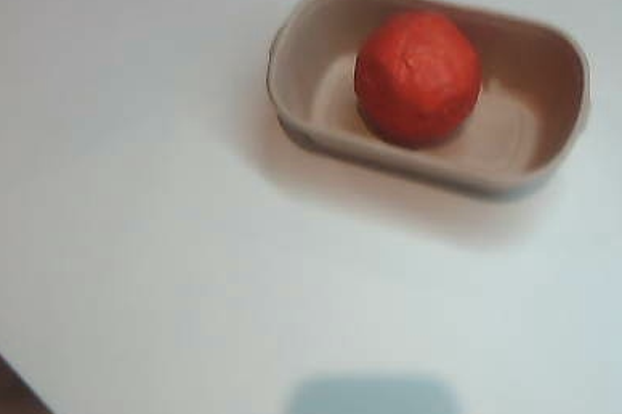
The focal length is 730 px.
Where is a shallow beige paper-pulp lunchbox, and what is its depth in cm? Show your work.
Pixel: (520, 132)
Opposite edges: (273, 48), (581, 125)
Size in pixels = √((581 − 273)² + (125 − 48)²) = 317 px
Actual size ≈ 18.7 cm
Distance = focal length × actual size ÷ size in pixels = 730 × 18.7 ÷ 317 = 43.1 cm
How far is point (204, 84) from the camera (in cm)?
49.3
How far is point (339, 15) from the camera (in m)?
0.461
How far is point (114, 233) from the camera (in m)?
0.461
